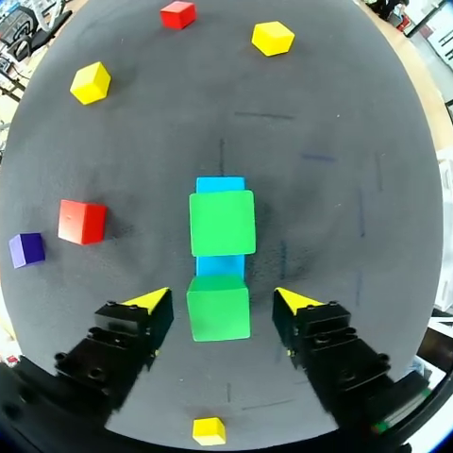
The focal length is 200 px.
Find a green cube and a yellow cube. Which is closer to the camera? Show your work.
Green cube: pixel (222, 216), depth ≈ 9.0 cm
Yellow cube: pixel (92, 79), depth ≈ 11.6 cm
Comparison: 9.0 < 11.6
Closer to the camera: green cube
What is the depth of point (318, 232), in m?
0.15
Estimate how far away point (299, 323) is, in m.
0.07
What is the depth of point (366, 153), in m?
0.16
